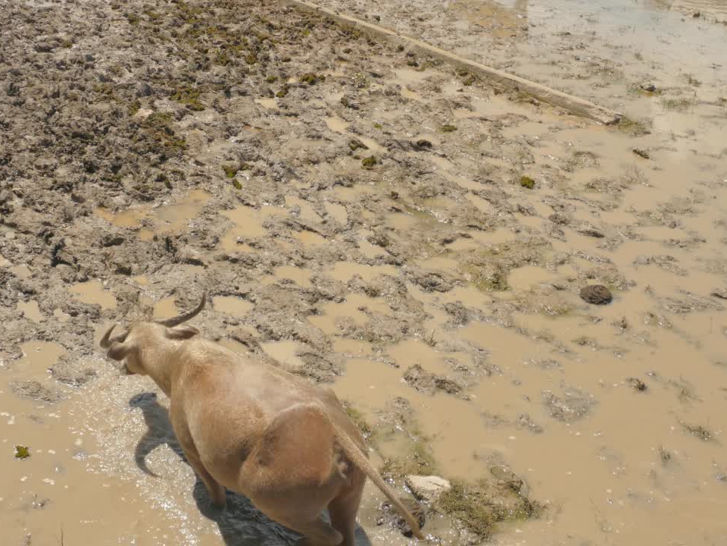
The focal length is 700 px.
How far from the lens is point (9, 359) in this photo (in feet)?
23.2

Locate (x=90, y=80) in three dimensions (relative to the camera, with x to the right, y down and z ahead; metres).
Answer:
(-4.87, -3.44, 12.44)

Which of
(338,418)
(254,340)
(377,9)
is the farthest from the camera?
(377,9)

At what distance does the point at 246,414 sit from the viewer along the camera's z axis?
498 centimetres

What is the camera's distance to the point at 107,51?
45.3ft

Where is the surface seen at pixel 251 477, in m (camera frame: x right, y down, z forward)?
(-0.78, 1.42, 4.85)

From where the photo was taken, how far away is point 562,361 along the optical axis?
7.85 m

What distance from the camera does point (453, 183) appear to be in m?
11.0

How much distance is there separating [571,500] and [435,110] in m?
8.82

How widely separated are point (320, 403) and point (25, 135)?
7.87 metres

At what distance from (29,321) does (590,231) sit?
7438 millimetres

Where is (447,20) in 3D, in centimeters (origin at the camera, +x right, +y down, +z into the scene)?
(230, -692, 1922)

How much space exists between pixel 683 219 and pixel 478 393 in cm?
538

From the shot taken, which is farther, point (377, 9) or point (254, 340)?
point (377, 9)

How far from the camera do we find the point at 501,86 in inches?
579

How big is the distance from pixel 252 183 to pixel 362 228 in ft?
6.25

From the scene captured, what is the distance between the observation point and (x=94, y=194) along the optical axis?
9.59 meters

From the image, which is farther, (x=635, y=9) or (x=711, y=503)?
(x=635, y=9)

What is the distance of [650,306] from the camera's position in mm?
8805

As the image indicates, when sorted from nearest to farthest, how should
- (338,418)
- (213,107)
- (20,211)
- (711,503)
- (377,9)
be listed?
(338,418) → (711,503) → (20,211) → (213,107) → (377,9)

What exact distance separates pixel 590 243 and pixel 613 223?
2.51 feet

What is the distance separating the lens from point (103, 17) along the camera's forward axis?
51.8 ft

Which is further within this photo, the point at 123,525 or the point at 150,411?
the point at 150,411
